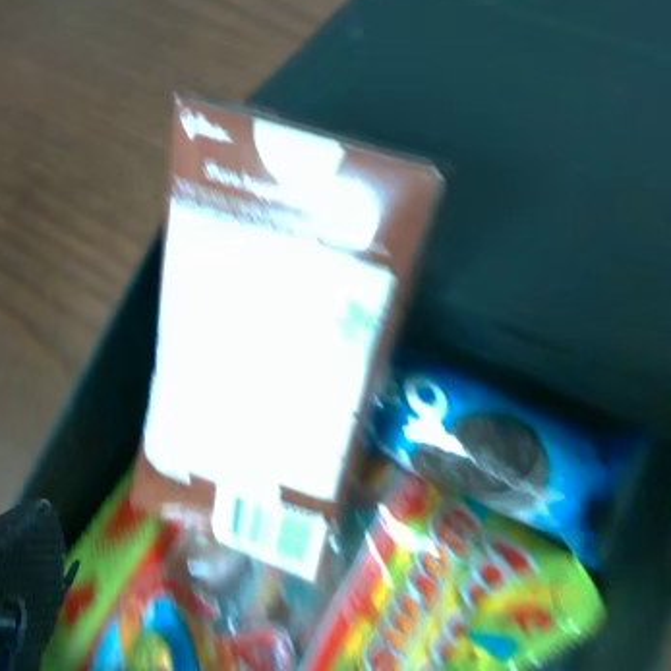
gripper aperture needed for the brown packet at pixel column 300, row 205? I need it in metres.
0.070 m.
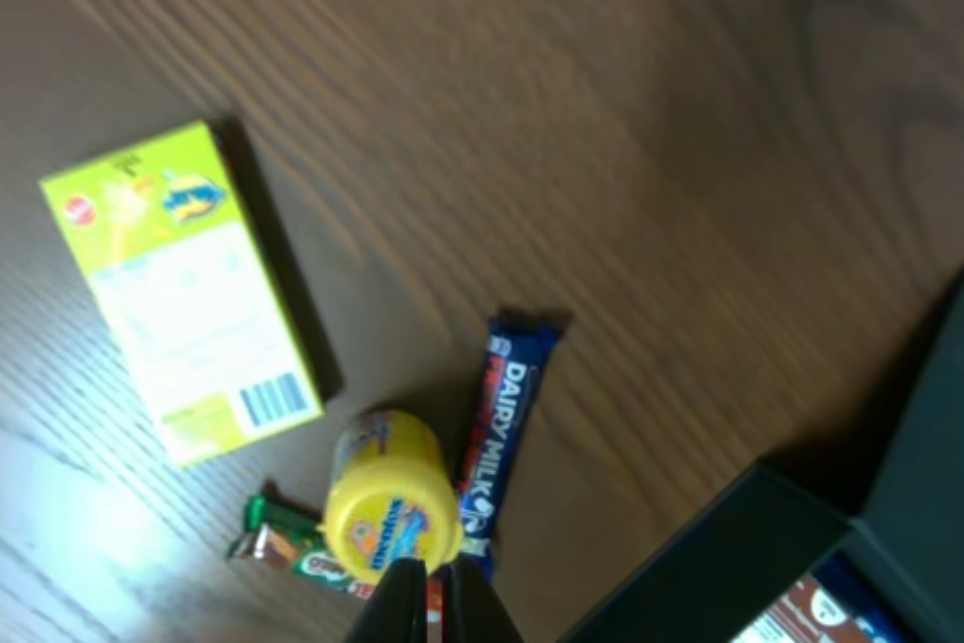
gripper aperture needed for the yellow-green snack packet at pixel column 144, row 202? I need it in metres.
0.078 m.
